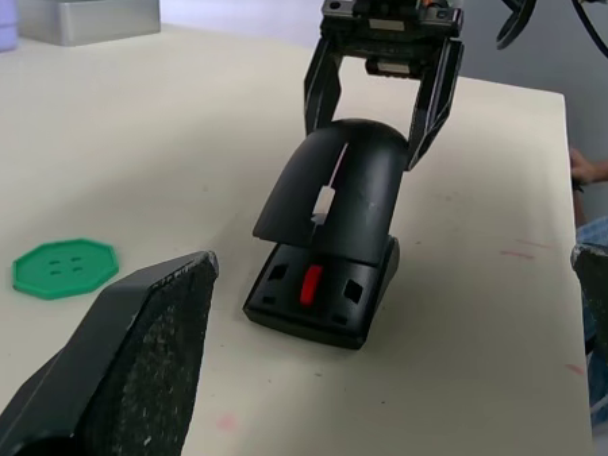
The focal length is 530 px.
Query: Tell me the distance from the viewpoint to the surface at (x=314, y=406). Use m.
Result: The surface at (x=314, y=406) sits about 0.207 m away.
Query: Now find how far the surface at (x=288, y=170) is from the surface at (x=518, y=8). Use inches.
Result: The distance is about 6.6 in.
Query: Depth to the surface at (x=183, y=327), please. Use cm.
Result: The depth is 8.6 cm.
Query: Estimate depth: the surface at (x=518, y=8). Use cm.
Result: Approximately 29.1 cm.
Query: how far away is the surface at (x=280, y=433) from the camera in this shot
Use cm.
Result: It's roughly 19.5 cm from the lens.
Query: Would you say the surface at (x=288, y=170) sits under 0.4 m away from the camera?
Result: Yes.
